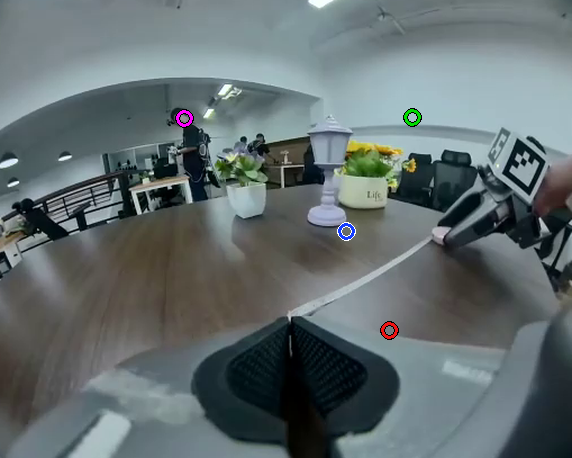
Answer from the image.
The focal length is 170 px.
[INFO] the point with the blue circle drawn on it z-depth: 282 mm
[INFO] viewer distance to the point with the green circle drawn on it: 1848 mm
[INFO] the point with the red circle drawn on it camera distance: 108 mm
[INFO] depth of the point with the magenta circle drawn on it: 1734 mm
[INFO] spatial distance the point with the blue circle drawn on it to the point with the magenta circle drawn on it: 2451 mm
